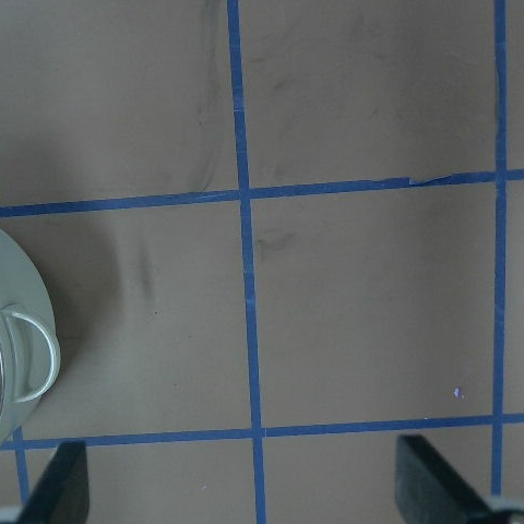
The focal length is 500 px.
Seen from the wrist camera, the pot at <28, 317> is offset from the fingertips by 5.4 inches left.
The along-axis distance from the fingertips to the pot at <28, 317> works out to 8.3 inches.
